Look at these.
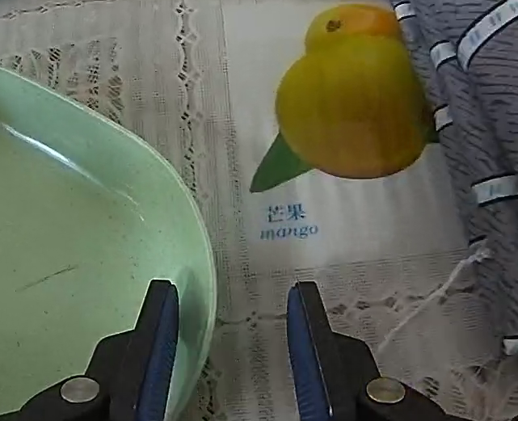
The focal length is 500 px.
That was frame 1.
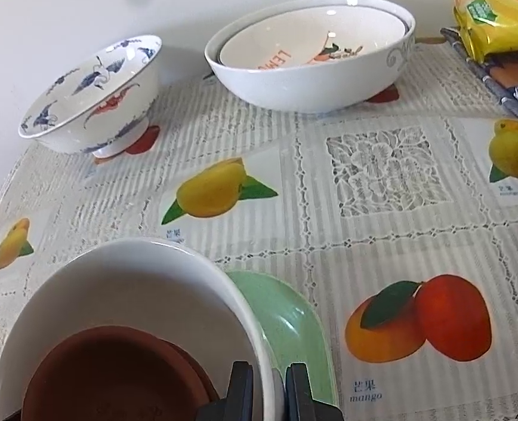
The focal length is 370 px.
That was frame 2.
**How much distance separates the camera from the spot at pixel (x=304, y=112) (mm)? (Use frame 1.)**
158

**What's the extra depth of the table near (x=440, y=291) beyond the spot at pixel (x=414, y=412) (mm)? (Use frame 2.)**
39

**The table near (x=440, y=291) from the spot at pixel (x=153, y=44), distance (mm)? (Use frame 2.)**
371

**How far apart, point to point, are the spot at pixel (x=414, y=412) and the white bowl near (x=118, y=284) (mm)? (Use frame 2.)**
152

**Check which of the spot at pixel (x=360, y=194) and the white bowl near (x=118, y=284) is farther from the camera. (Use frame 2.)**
spot at pixel (x=360, y=194)

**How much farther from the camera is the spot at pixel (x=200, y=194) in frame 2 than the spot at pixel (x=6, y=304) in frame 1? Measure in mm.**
148

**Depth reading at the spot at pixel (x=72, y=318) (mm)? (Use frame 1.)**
136

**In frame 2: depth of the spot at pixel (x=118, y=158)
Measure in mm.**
374

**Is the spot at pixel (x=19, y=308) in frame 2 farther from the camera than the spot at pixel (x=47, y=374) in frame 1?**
yes

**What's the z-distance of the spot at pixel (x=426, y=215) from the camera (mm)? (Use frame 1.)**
148

